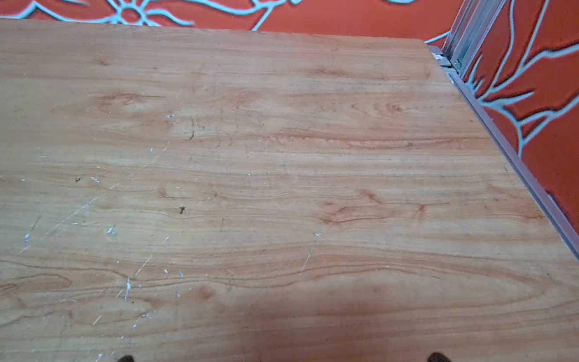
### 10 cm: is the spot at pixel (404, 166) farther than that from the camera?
yes

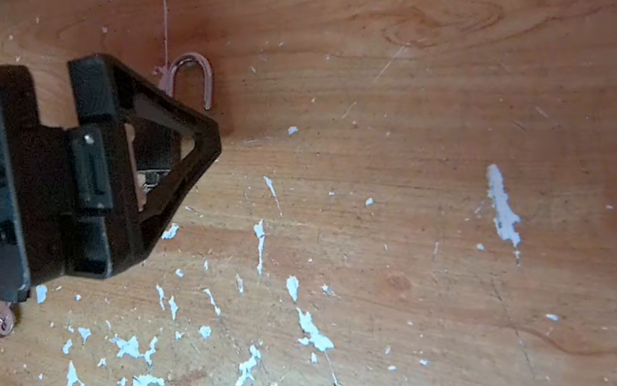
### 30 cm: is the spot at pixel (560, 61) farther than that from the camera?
no

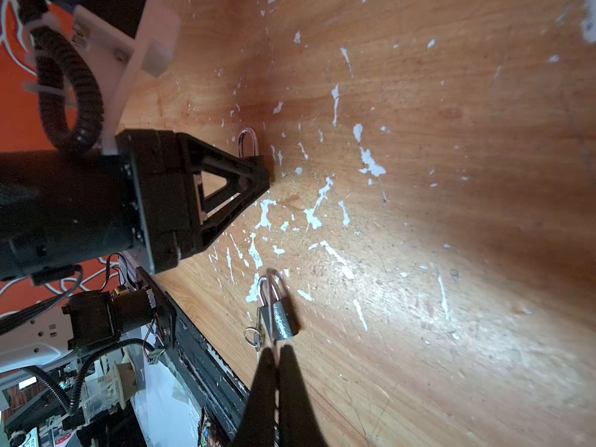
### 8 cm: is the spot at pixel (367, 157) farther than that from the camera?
yes

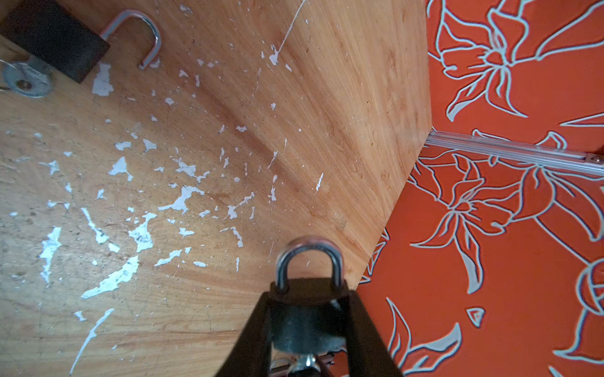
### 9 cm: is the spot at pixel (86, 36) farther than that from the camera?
yes

